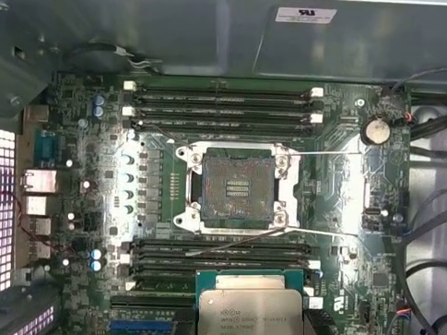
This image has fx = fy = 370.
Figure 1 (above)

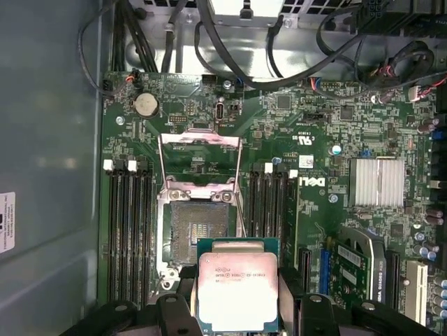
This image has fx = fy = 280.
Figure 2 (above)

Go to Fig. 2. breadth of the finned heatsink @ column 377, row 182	47 mm
